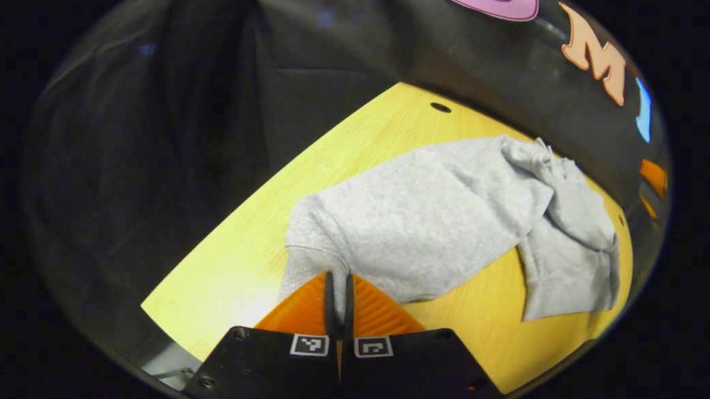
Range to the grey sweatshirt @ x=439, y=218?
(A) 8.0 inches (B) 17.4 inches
A
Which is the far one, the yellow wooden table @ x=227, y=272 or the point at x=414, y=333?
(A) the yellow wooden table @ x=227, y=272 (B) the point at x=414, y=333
A
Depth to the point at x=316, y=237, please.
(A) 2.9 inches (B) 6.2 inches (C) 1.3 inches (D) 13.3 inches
B
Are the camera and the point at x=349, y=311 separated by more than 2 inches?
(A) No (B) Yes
B
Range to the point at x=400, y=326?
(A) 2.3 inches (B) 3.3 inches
B
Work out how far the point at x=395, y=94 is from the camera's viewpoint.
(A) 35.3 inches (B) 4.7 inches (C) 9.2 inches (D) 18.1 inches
D
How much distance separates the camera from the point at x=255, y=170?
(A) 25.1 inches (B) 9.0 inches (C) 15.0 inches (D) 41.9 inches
A
